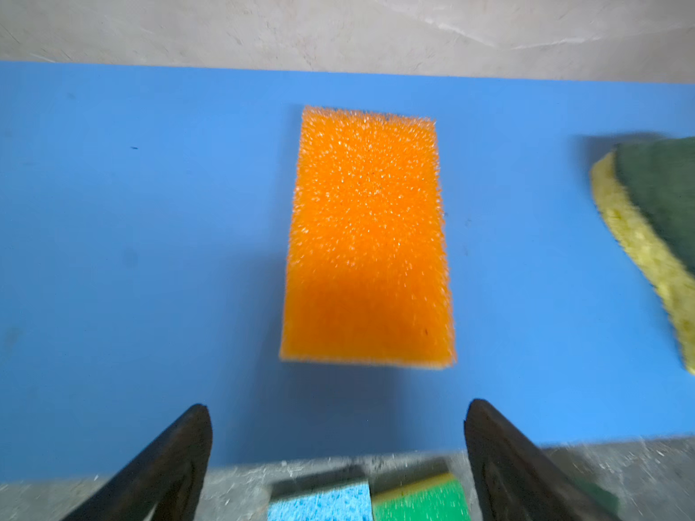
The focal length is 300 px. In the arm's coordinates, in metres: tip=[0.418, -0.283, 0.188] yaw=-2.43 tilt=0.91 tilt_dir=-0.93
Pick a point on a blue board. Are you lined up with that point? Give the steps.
Blue board: at (103, 186)
Where the gripper would land if it went straight down: (329, 421)
Offset right in the picture ≈ -0.116 m
Offset up in the picture ≈ 0.100 m
Picture right, in the arm's axes = (cos(yaw), sin(yaw)) = (cos(-2.43), sin(-2.43)) = (-0.757, -0.653)
Picture up, in the arm's axes = (-sin(yaw), cos(yaw)) = (0.653, -0.757)
Move = offset right · picture right + offset up · picture up = -0.116 · (-0.757, -0.653) + 0.100 · (0.653, -0.757) = (0.153, 0.000) m
New position = tip + move = (0.418, -0.283) + (0.153, 0.000) = (0.571, -0.283) m
Distance to move = √(0.153² + 0.000²) = 0.153 m
Lined up (within 0.02 m)? 0.153 ≥ 0.02, so no
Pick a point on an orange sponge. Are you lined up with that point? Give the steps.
Orange sponge: at (367, 306)
Where the gripper would land if it went straight down: (329, 421)
Offset right in the picture ≈ 0.013 m
Offset up in the picture ≈ 0.039 m
Picture right, in the arm's axes = (cos(yaw), sin(yaw)) = (cos(-2.43), sin(-2.43)) = (-0.757, -0.653)
Picture up, in the arm's axes = (-sin(yaw), cos(yaw)) = (0.653, -0.757)
Move = offset right · picture right + offset up · picture up = 0.013 · (-0.757, -0.653) + 0.039 · (0.653, -0.757) = (0.016, -0.038) m
New position = tip + move = (0.418, -0.283) + (0.016, -0.038) = (0.434, -0.321) m
Distance to move = √(0.016² + (-0.038)²) = 0.041 m
Lined up (within 0.02 m)? 0.041 ≥ 0.02, so no
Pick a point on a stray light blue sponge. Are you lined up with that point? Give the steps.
Stray light blue sponge: at (335, 510)
Where the gripper would land if it went straight down: (329, 421)
Offset right in the picture ≈ 0.014 m
Offset up in the picture ≈ -0.059 m
Picture right, in the arm's axes = (cos(yaw), sin(yaw)) = (cos(-2.43), sin(-2.43)) = (-0.757, -0.653)
Picture up, in the arm's axes = (-sin(yaw), cos(yaw)) = (0.653, -0.757)
Move = offset right · picture right + offset up · picture up = 0.014 · (-0.757, -0.653) + (-0.059) · (0.653, -0.757) = (-0.049, 0.036) m
New position = tip + move = (0.418, -0.283) + (-0.049, 0.036) = (0.369, -0.247) m
Distance to move = √((-0.049)² + 0.036²) = 0.061 m
Lined up (within 0.02 m)? 0.061 ≥ 0.02, so no
